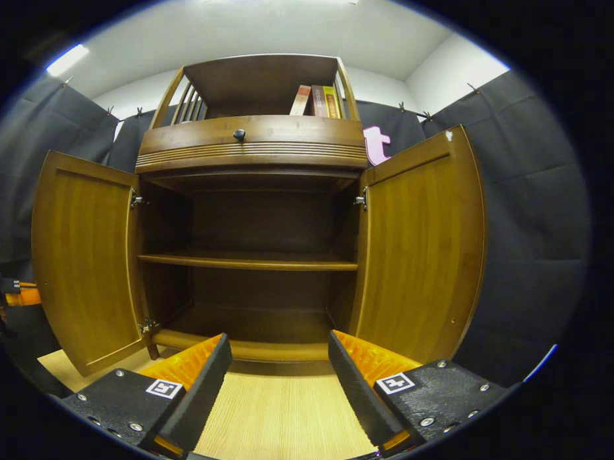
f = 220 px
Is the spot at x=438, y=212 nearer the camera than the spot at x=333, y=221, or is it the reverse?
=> spot at x=438, y=212
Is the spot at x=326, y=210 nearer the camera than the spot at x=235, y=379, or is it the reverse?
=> spot at x=235, y=379
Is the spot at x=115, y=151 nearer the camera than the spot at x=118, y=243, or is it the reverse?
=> spot at x=118, y=243
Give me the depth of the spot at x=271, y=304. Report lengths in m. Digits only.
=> 0.769
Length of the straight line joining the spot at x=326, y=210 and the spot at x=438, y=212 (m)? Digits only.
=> 0.579
